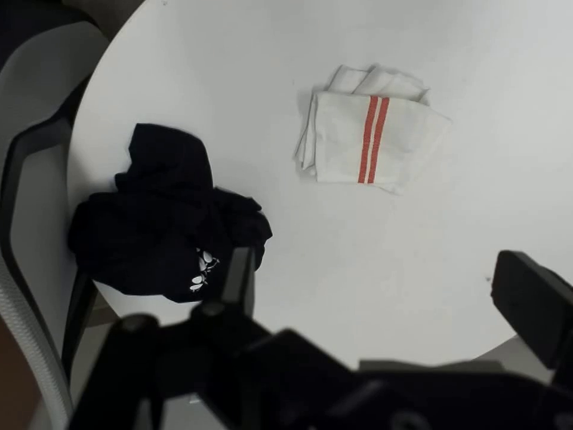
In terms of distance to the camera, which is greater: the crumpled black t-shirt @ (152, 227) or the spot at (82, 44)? the spot at (82, 44)
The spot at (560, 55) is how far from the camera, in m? 0.584 m
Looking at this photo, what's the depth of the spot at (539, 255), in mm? 783 mm
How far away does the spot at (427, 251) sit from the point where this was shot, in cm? 76.5 cm
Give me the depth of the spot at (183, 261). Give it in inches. 24.9 in
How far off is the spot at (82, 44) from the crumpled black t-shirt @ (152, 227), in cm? 34.6 cm
